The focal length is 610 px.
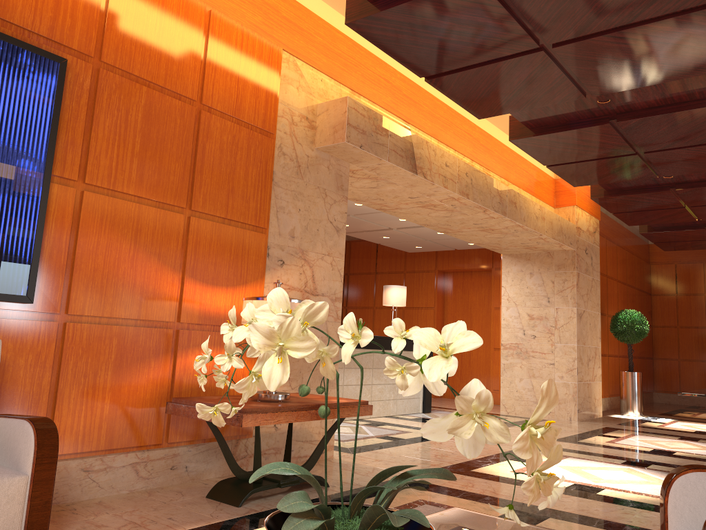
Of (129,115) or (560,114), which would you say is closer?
(129,115)

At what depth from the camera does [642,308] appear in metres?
14.8

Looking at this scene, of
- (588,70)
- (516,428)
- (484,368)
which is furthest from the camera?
(484,368)

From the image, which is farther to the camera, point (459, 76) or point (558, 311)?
point (558, 311)

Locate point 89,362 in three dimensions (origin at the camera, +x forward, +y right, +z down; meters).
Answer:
(3.69, -1.59, 0.74)

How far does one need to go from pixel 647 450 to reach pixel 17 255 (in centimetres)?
673

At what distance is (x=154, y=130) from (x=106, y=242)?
2.79 ft

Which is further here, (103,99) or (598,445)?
(598,445)

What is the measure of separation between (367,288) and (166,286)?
10.2m

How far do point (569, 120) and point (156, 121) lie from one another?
13.6 ft

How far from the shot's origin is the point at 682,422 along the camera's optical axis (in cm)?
1040

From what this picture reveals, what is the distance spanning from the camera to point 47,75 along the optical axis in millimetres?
3543

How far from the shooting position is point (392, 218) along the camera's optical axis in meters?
9.33

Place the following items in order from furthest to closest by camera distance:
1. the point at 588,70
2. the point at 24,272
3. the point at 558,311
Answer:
the point at 558,311, the point at 588,70, the point at 24,272

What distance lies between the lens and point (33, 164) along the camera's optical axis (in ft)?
11.3

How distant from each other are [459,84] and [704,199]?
5228 mm

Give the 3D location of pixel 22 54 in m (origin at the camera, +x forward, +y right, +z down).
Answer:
(3.44, -1.86, -1.04)

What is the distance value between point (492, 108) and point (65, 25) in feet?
12.2

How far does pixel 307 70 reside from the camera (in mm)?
5530

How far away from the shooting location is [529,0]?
400 centimetres

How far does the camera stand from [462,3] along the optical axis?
13.4 ft

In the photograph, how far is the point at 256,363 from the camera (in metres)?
1.09

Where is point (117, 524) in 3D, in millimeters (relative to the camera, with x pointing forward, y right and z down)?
(3222, -1242, 1498)
